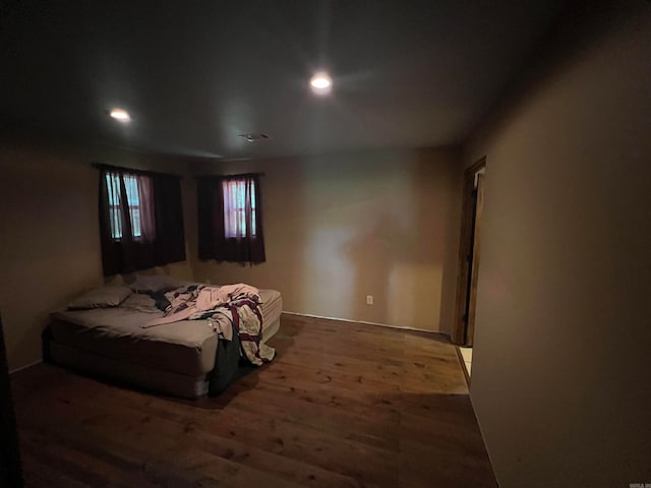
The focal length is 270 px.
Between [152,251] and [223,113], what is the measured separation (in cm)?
265

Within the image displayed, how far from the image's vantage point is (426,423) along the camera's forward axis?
6.55 ft

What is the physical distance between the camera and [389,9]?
1026 millimetres

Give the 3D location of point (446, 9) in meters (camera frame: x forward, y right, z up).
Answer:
(1.03, 0.46, 0.90)

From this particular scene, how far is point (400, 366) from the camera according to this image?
8.96ft

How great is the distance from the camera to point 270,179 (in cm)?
403

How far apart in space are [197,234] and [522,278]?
448cm

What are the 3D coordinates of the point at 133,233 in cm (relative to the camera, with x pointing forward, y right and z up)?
(362, -258, 14)

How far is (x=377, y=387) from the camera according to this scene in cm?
240

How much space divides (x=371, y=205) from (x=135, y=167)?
127 inches

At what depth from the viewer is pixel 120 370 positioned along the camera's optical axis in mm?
2434

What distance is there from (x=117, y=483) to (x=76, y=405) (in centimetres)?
101

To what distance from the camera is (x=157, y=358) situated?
228cm

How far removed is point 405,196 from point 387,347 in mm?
1849

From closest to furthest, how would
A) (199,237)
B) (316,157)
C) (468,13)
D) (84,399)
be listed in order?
(468,13) < (84,399) < (316,157) < (199,237)

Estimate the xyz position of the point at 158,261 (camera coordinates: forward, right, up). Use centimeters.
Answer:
(397, -247, -26)

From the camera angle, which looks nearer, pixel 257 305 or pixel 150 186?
pixel 257 305

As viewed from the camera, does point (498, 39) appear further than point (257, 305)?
No

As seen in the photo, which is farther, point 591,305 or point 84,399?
point 84,399

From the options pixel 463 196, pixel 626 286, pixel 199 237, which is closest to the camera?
pixel 626 286

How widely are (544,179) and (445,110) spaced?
46.0 inches

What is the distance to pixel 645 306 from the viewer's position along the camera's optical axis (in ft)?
2.22

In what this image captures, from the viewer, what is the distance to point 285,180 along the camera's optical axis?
3.96 meters
